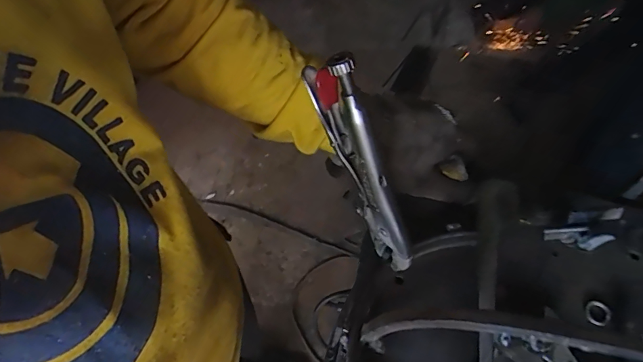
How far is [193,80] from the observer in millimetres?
335

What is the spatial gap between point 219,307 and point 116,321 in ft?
0.30

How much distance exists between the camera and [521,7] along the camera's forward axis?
1.58 metres

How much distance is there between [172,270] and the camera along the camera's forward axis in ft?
0.77

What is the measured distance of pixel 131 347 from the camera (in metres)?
0.20

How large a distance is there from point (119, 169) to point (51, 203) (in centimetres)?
3.9

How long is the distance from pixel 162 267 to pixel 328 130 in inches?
5.17

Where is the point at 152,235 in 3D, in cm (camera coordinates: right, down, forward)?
(-9.0, 2.9, 22.7)

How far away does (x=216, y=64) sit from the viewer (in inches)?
12.77

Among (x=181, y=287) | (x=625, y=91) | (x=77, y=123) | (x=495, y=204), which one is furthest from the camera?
(x=625, y=91)

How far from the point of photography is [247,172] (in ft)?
4.86

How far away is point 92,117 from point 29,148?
0.101 ft

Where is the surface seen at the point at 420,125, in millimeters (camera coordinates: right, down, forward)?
(85, -48, 364)

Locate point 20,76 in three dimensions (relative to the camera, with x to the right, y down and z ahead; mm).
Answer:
(-111, -39, 157)

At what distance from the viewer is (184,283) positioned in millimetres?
237

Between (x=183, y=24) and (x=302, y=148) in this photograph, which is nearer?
(x=183, y=24)

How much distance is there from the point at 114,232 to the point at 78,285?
3.0cm

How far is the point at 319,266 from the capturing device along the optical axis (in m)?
1.25

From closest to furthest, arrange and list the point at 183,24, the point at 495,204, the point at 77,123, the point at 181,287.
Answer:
the point at 77,123 < the point at 181,287 < the point at 183,24 < the point at 495,204

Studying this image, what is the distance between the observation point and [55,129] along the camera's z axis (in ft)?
0.60

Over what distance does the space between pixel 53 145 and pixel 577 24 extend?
5.737ft

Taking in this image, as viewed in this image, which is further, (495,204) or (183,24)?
(495,204)

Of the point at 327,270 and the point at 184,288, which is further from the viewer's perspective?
the point at 327,270
